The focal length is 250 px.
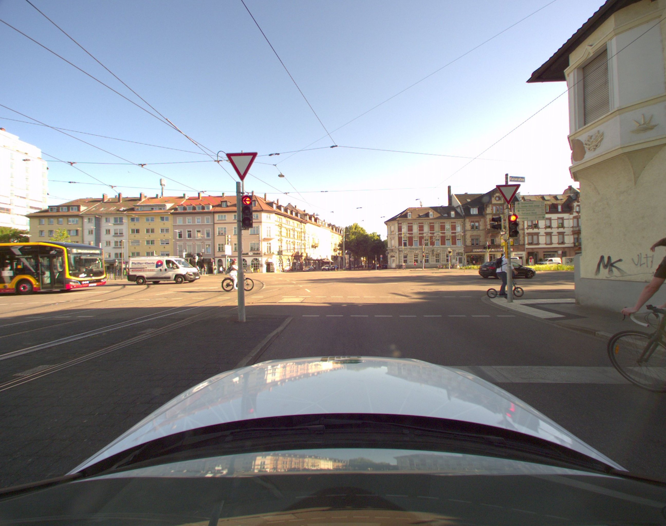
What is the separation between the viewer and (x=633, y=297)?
2.87m

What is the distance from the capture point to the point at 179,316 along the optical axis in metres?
7.05

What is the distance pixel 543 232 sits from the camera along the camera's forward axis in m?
56.9

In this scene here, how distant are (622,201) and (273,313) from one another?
971 cm

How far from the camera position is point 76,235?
5884 centimetres

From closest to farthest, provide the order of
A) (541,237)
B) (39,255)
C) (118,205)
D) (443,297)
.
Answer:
(443,297) → (39,255) → (541,237) → (118,205)

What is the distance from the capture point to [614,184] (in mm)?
6549

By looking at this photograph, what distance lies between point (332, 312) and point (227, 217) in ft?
190

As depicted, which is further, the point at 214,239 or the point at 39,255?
the point at 214,239

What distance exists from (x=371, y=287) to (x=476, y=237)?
52611 millimetres

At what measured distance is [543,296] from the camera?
9.75 metres

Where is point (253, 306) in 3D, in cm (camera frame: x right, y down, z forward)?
(-289, 151, 852)

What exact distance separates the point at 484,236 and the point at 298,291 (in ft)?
188

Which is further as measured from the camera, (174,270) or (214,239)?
(214,239)

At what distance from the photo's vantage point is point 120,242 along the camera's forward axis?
6097cm

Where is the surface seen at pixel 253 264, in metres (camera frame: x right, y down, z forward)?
(-19.60, 0.78, 58.19)

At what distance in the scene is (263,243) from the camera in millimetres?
57964

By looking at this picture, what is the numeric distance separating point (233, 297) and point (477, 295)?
10.8 meters

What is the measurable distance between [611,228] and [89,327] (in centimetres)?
1351

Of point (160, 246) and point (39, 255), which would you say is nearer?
point (39, 255)

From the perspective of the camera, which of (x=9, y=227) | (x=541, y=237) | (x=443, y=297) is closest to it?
(x=443, y=297)

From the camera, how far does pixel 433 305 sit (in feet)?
28.1

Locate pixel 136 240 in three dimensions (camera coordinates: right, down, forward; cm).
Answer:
(-4736, -494, 5854)
